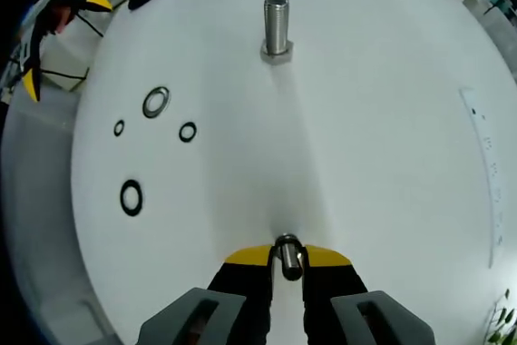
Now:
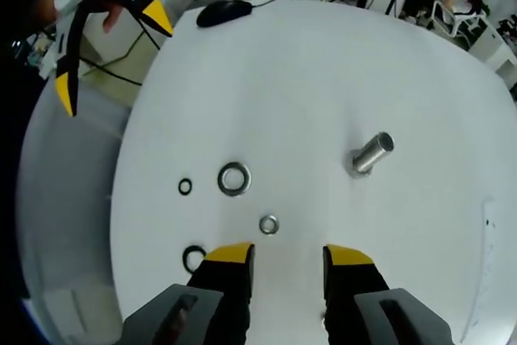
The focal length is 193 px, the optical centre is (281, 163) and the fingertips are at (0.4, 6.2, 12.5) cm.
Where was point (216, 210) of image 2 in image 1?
[142, 136]
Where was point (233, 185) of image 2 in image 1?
[155, 107]
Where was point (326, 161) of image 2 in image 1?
[241, 59]
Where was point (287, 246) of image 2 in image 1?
[215, 154]
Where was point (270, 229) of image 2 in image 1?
[190, 135]
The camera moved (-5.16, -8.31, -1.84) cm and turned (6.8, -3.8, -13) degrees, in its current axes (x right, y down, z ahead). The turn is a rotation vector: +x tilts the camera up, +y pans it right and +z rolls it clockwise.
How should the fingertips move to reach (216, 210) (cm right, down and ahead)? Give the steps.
Match in image 1: (142, 136)
Lens distortion: too large to triangulate
Depth ≈ 18.1 cm
Right of the camera ≈ -6.5 cm
Down from the camera ≈ 4.7 cm
Offset = (right, down, depth) - fingertips = (-6.5, 4.7, 18.1) - (0.4, 6.2, 12.5) = (-6.9, -1.5, 5.6) cm
Would closing now pinch that exact spot? no
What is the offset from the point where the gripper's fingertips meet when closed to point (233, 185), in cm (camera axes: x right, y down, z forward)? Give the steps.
Match in image 1: (155, 107)
Lens distortion: too large to triangulate
Depth ≈ 18.8 cm
Right of the camera = (x - centre x) × depth / focal length = (233 - 281) × 18.8 / 193 = -4.7 cm
Down from the camera = (y - centre y) × depth / focal length = (185 - 163) × 18.8 / 193 = 2.1 cm
Offset = (right, down, depth) - fingertips = (-4.7, 2.1, 18.8) - (0.4, 6.2, 12.5) = (-5.1, -4.1, 6.3) cm
Would closing now pinch that exact spot? no
